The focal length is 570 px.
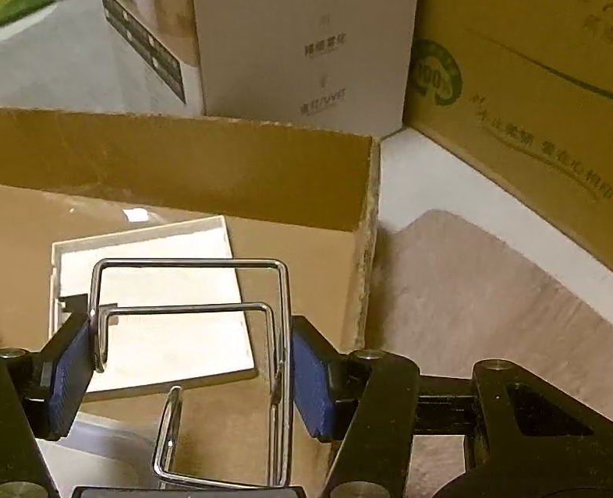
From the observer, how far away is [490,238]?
0.30 meters

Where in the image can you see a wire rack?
(189,309)

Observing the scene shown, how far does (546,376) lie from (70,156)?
10.03 inches

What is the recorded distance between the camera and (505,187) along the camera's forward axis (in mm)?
317

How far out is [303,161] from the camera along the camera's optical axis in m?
0.26

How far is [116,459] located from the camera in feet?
0.54

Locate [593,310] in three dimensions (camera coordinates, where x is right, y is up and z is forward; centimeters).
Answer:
(14.6, -3.3, 26.9)

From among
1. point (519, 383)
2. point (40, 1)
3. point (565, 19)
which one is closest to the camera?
point (519, 383)

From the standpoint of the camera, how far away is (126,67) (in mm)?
317

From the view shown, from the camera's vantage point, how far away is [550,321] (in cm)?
26.5

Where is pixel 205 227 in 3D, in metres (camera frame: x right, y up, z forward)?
(-0.050, 0.010, 0.285)

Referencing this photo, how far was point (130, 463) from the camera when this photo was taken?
163 millimetres

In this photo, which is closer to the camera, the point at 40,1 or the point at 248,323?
the point at 248,323

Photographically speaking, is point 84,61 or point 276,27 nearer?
point 276,27

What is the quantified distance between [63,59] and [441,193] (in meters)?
0.29

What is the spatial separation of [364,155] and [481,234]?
0.09 m

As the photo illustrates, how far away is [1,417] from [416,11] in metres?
0.29

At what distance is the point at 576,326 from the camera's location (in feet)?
0.86
